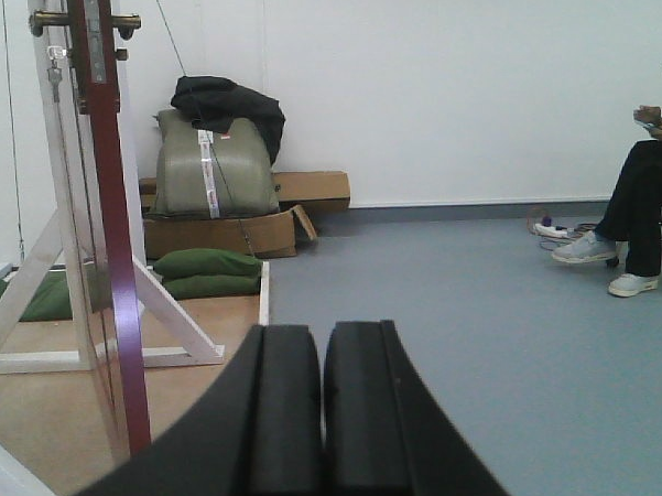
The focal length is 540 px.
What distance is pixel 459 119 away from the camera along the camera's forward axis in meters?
3.218

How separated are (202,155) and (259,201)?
1.185 feet

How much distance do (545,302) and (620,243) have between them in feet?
1.798

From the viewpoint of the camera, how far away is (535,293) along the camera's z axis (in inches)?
94.59

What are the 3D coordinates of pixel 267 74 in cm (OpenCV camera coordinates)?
(-36.1, -98.5, 301.9)

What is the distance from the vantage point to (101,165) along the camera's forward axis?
34.03 inches

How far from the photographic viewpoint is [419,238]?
3094 millimetres

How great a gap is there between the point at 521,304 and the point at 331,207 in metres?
1.188

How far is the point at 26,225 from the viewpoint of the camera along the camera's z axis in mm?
2325

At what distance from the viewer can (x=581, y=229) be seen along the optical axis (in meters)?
3.205

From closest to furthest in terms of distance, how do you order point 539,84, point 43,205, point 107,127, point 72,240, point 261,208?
1. point 107,127
2. point 72,240
3. point 43,205
4. point 261,208
5. point 539,84

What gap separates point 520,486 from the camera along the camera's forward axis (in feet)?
4.416

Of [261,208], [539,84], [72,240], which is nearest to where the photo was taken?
[72,240]

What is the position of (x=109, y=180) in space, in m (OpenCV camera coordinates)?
(-0.361, -0.111, 0.875)

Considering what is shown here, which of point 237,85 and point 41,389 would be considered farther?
point 237,85

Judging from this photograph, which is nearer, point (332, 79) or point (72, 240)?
point (72, 240)

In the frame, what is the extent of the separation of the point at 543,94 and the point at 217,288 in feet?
7.365

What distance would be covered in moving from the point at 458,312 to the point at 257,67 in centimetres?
176.3

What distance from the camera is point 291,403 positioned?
0.096 meters

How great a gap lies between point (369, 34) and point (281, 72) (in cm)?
53.6

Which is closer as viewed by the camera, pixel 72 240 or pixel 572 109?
pixel 72 240

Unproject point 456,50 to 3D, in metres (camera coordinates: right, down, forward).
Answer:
(0.719, -1.134, 3.071)

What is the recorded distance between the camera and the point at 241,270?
2305 mm
